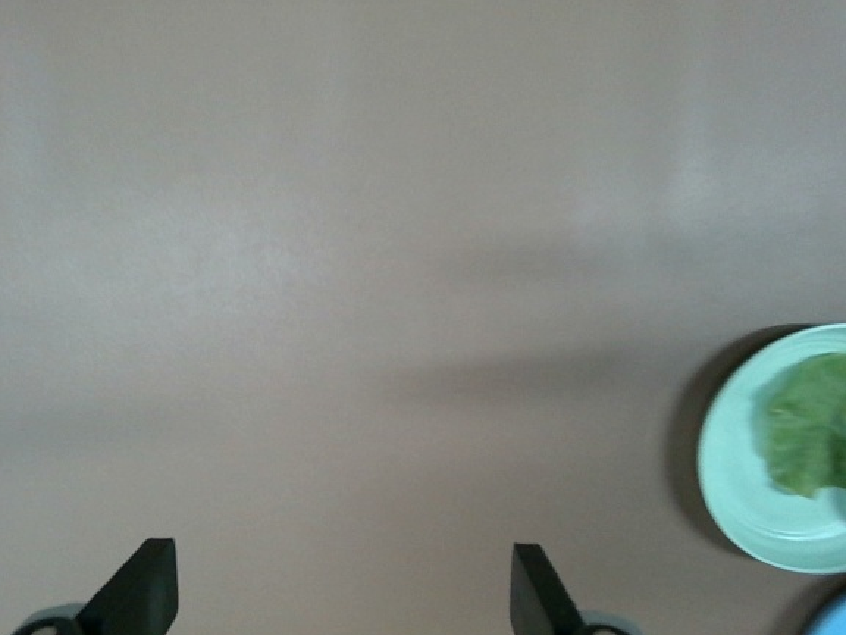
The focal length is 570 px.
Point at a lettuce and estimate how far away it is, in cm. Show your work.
Position in the image: (802, 416)
Opposite edges: (802, 362), (802, 494)
Apparent span = 494 - 362 = 132 px
Actual span ≈ 10.7 cm
Depth = focal length * actual span / apparent span = 570 * 10.7 / 132 = 46.2 cm
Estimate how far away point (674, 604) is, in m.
0.474
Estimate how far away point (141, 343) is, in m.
0.446
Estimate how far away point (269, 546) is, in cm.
47.0
